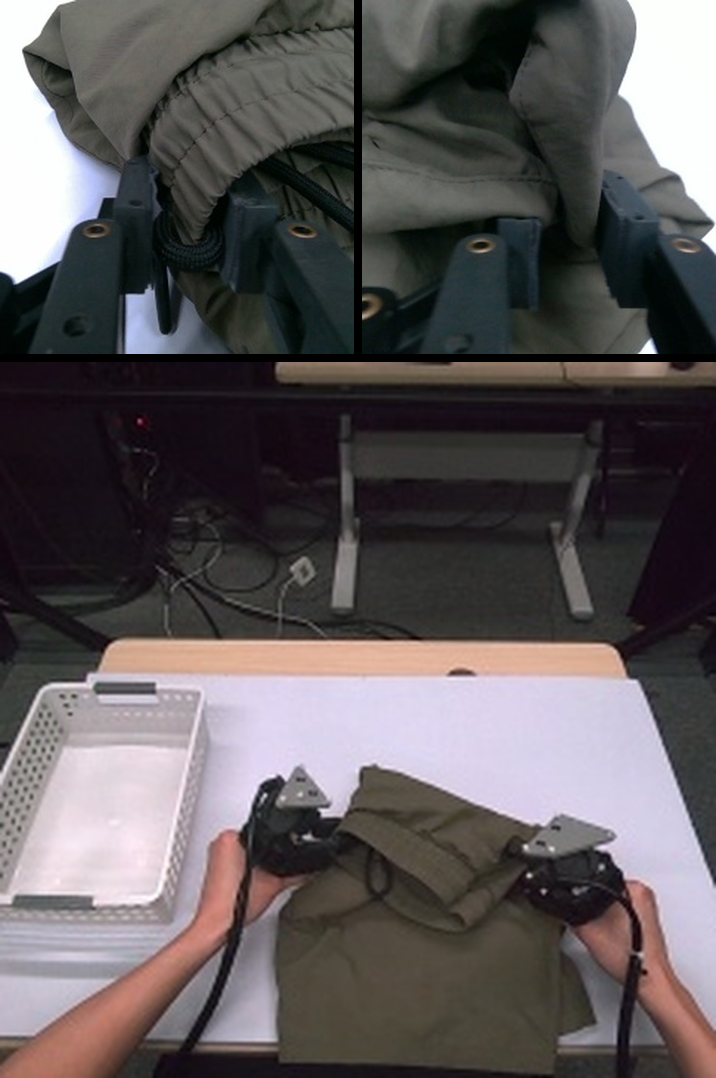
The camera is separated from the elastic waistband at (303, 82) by 87 millimetres.
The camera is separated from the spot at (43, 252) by 144 millimetres.
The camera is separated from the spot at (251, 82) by 86 millimetres.
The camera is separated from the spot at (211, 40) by 90 millimetres.
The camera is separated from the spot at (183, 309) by 143 millimetres.
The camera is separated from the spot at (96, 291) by 55 millimetres.
